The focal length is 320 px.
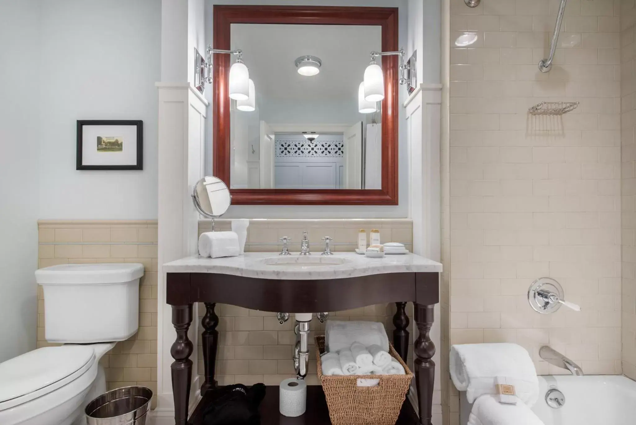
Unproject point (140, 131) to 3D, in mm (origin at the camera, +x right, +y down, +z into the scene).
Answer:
(-1006, -461, 1814)

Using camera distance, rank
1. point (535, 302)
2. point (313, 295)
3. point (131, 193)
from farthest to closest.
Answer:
point (131, 193)
point (535, 302)
point (313, 295)

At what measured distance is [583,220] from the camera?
1551 mm

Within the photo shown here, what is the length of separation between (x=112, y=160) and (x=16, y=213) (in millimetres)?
522

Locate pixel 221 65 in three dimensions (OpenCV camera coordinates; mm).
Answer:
(-564, -858, 1865)

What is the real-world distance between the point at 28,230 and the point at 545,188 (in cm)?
268

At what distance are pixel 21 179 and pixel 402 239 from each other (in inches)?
81.5

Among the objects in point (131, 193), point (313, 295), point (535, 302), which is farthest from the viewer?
point (131, 193)

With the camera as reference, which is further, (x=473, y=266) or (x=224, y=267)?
(x=473, y=266)

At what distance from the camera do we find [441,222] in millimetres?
1646

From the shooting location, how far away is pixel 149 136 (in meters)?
1.84

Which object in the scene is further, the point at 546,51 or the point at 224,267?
the point at 546,51

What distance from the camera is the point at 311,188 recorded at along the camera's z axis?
1.85m

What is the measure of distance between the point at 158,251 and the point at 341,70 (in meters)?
1.40

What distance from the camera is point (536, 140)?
1.54 m

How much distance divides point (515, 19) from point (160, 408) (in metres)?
2.58

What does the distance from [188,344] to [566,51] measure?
2.21 m

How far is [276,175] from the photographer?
1.85 m

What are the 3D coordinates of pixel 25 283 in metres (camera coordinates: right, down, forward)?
(-1.56, 0.38, 1.71)

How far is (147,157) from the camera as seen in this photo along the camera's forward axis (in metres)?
1.84

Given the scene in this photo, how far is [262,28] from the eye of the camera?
1848mm

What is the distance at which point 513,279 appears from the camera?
154 cm

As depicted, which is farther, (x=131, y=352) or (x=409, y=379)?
(x=131, y=352)
